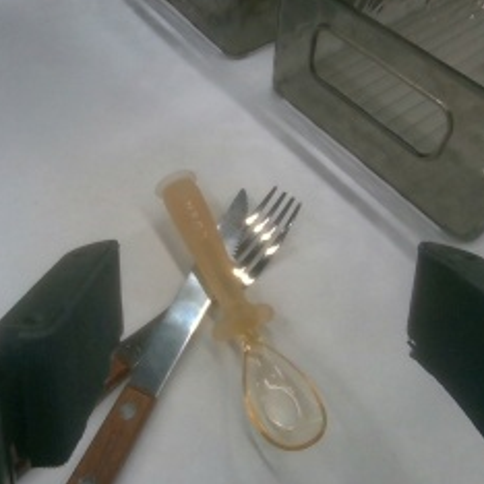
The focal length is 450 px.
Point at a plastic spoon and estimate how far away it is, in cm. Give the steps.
Position in the image: (284, 408)
Edges: (169, 176), (305, 448)
Span in the image = √((305 - 169)² + (448 - 176)²) = 304 px
Real span ≈ 13.0 cm
Distance from the camera = focal length × real span / span in the image = 450 × 13.0 / 304 = 19.2 cm
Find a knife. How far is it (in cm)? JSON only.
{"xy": [108, 451], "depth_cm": 16.1}
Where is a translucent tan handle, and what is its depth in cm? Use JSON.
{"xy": [245, 315], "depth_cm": 18.6}
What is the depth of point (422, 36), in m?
0.308
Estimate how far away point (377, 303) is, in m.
0.203
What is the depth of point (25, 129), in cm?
26.6
